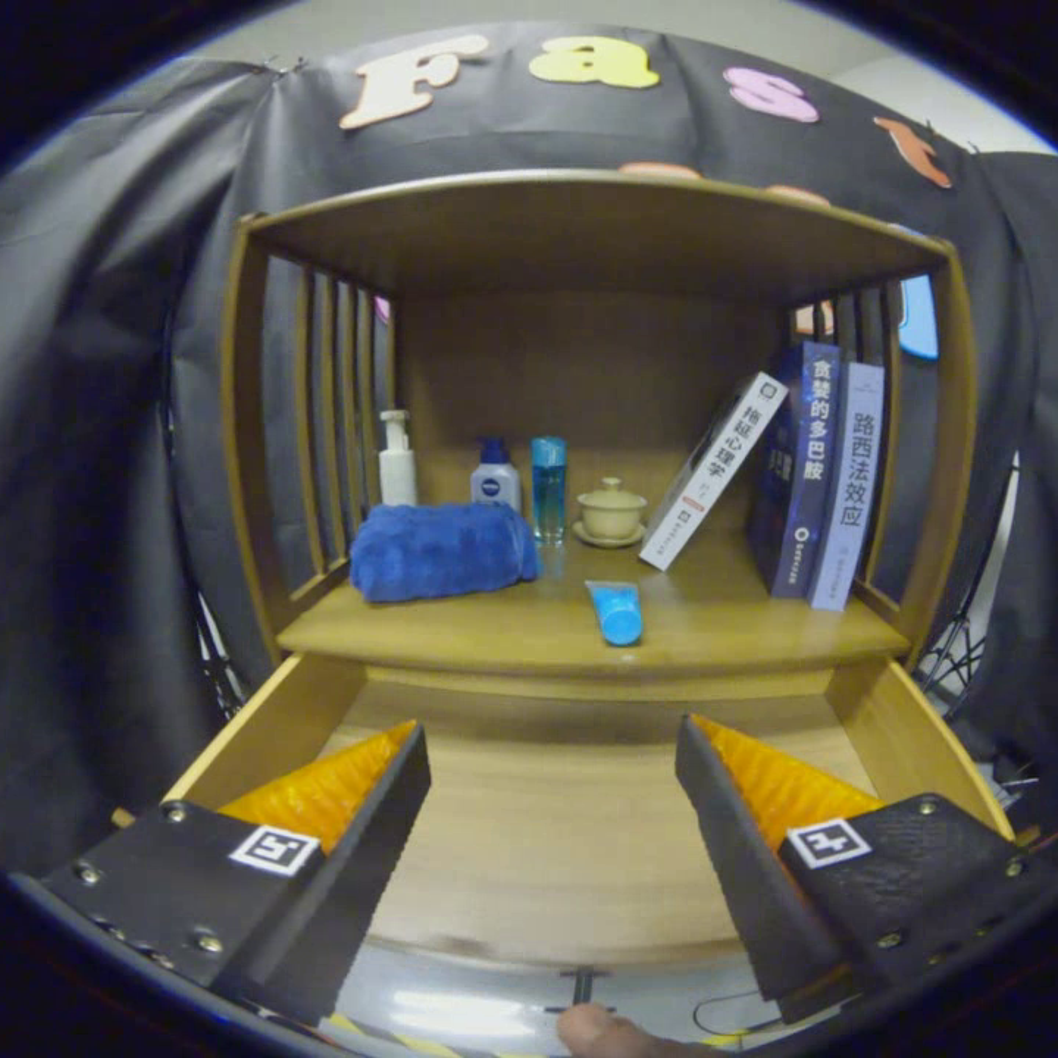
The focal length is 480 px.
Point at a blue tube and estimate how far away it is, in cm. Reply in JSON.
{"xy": [614, 597], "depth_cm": 37.9}
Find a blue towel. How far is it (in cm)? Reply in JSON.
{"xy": [432, 553], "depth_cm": 41.4}
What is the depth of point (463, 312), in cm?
55.7
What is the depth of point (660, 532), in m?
0.492
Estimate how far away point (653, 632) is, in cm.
37.4
